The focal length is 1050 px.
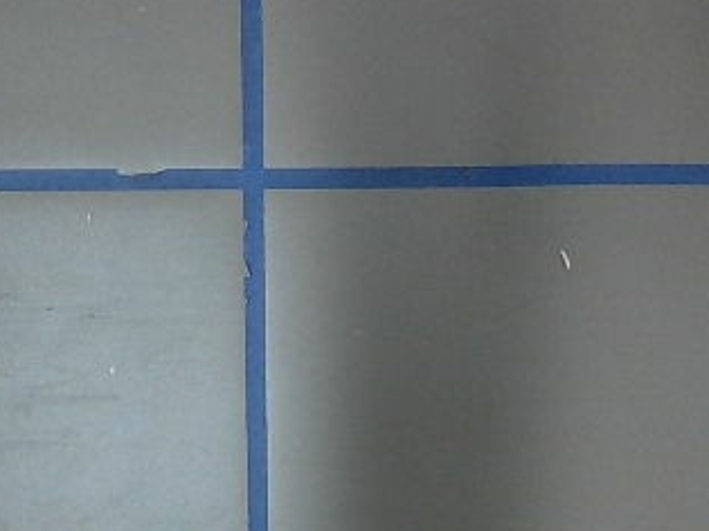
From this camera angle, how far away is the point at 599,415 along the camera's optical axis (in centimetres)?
51.5

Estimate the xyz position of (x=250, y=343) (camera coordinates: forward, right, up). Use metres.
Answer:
(0.506, -0.050, -0.038)

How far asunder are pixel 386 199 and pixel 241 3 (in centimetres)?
11.1

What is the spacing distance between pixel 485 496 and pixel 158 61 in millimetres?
261

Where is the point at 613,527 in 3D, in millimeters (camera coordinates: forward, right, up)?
(521, 129, -131)

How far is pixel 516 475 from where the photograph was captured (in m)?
0.517

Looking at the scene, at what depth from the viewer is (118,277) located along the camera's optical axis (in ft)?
1.643

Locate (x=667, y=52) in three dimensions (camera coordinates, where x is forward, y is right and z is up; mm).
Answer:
(498, 146, 99)

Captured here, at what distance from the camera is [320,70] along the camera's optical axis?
1.618ft

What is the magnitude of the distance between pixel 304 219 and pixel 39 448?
171 mm

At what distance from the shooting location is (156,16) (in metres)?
0.488

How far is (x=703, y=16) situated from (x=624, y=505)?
0.237 meters

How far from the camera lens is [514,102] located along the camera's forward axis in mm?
498

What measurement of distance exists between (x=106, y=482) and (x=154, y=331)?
79 millimetres

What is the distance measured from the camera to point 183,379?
50.7cm

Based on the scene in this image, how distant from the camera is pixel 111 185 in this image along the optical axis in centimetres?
49.6

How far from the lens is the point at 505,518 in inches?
20.44

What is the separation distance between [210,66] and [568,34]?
0.545ft
